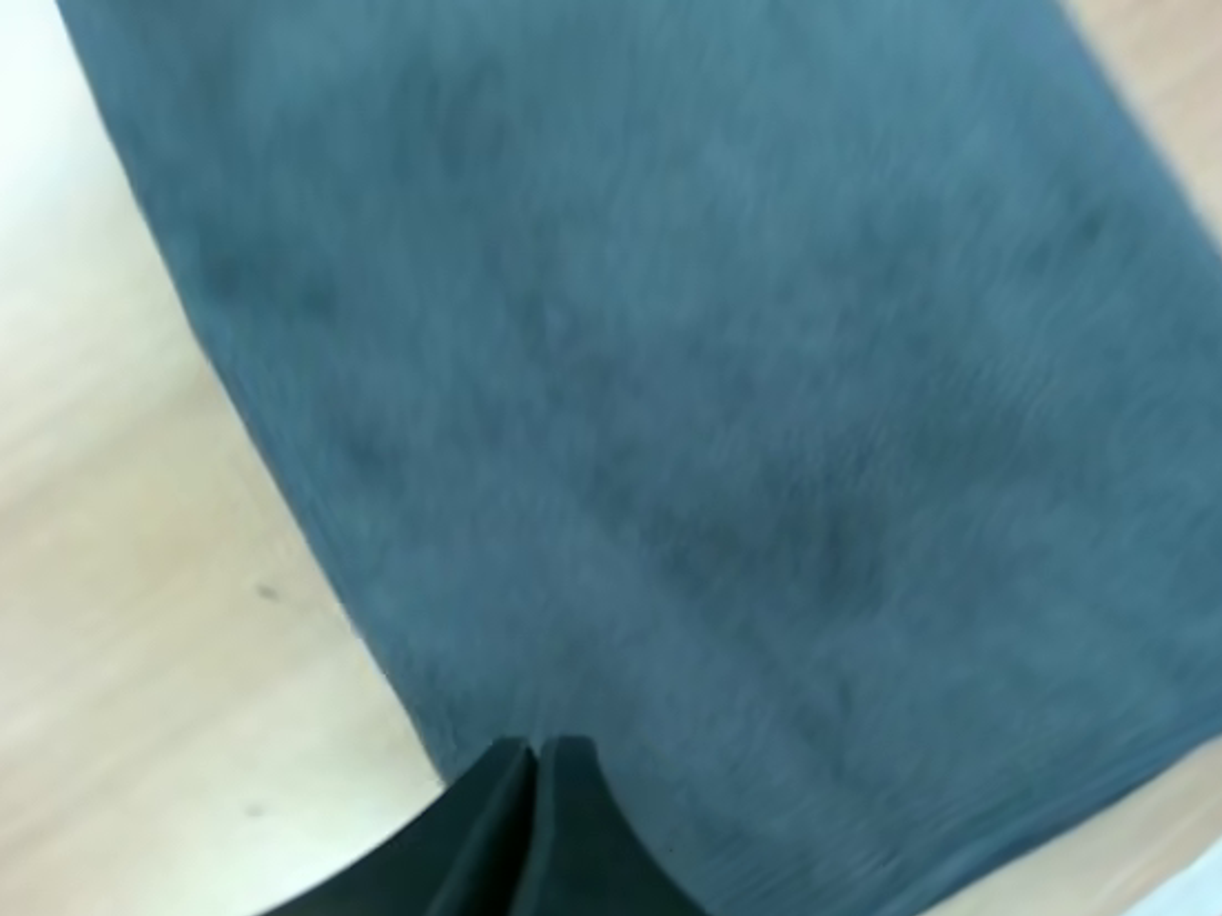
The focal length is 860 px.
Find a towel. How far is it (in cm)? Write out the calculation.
Position in the image: (768, 398)
Opposite edges: (318, 557), (1119, 98)
Size in the image = √((1119 - 318)² + (557 - 98)²) = 923 px
Real size ≈ 19.2 cm
Distance = focal length × real size / size in the image = 860 × 19.2 / 923 = 17.9 cm
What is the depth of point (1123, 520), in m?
0.171
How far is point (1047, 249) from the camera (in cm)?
17.6
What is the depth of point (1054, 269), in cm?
17.6
